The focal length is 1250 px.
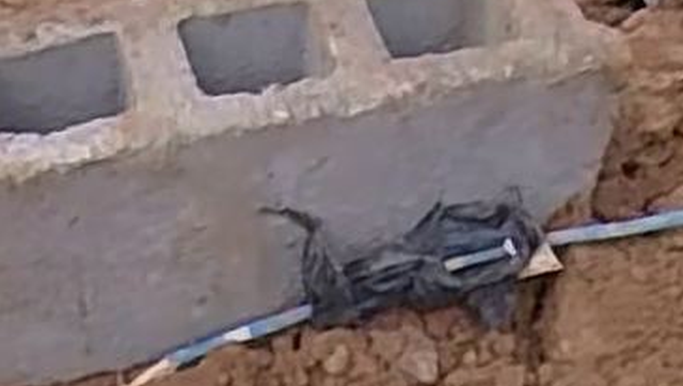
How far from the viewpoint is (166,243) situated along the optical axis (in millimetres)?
685

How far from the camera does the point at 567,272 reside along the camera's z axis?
735 millimetres

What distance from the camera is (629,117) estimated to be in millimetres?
778

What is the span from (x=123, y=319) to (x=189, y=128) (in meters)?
0.141

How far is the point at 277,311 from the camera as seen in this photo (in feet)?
2.439

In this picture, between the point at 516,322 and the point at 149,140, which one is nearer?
the point at 149,140

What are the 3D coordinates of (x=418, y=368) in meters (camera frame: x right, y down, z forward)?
(0.044, 0.101, 0.719)

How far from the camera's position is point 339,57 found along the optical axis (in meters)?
0.670

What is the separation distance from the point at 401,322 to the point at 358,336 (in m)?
0.028

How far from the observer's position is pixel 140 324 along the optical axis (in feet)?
2.379

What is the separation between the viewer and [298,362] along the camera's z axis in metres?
0.723

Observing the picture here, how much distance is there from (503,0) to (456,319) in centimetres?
19.1

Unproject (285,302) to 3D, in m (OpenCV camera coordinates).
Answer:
(-0.034, 0.065, 0.742)

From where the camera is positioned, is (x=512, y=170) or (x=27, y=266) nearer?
(x=27, y=266)

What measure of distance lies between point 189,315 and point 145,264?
5.4 cm

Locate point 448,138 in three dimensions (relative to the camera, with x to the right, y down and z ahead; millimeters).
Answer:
(59, -30, 688)

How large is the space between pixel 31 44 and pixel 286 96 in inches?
5.79

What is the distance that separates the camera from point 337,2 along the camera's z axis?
2.294 feet

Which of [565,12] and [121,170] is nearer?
[121,170]

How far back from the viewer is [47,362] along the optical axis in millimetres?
722

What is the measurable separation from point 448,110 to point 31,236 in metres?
0.230
